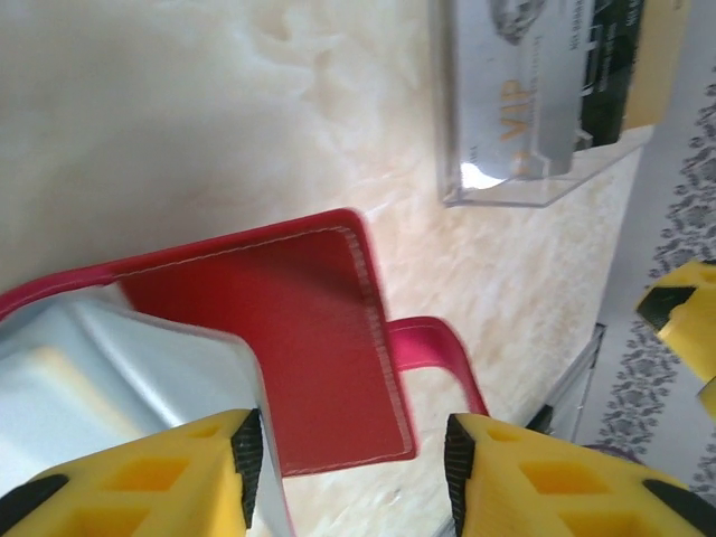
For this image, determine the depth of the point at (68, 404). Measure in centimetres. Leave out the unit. 10.1
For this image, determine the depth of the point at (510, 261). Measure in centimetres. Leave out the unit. 31.6
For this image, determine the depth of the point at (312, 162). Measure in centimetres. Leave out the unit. 15.6
